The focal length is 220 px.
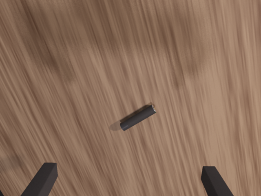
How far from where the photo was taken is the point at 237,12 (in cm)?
21.4

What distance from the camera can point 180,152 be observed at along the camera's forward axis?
0.891ft

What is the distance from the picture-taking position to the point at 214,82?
0.783 feet

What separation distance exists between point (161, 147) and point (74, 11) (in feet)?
0.600

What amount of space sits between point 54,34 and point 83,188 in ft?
0.664

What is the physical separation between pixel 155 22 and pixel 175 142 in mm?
141

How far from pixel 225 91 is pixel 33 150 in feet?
0.801

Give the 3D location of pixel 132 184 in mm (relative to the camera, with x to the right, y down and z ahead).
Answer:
(2, 116, 292)

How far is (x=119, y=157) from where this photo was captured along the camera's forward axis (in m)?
0.278

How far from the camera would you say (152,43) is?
0.228 metres

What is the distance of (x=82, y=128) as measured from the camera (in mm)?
267

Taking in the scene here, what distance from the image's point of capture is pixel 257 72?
0.233m

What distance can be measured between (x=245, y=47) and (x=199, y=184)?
7.08 inches

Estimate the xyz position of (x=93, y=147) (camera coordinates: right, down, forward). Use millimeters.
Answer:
(-46, 63, 275)

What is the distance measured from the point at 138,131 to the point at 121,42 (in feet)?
0.347

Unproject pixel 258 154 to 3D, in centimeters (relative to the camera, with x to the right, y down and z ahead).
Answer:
(15.8, 6.9, 26.7)

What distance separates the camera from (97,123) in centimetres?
26.3

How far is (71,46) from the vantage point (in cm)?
23.3
